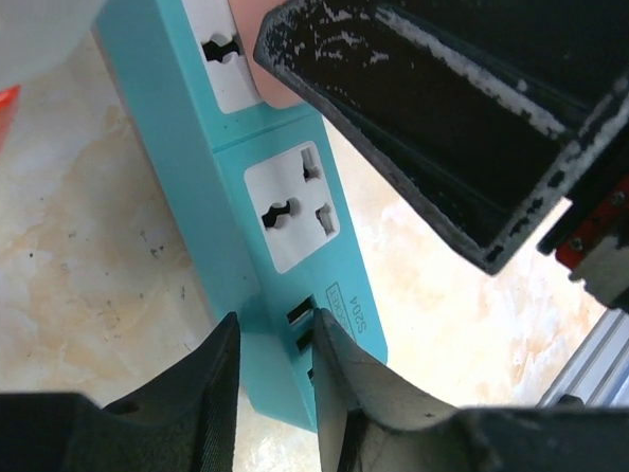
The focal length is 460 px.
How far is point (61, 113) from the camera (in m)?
0.14
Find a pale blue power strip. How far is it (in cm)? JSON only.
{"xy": [204, 144], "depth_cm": 12.7}
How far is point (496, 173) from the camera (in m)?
0.08
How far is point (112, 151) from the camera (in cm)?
14.8
